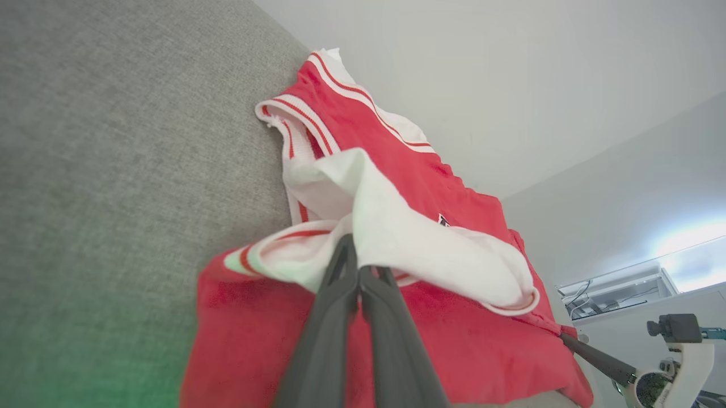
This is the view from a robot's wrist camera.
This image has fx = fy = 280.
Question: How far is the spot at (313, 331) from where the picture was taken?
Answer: 64 millimetres.

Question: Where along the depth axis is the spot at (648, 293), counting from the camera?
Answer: 1611 millimetres.

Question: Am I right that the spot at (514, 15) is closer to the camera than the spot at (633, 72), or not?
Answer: Yes.

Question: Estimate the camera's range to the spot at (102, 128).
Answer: 86 millimetres.

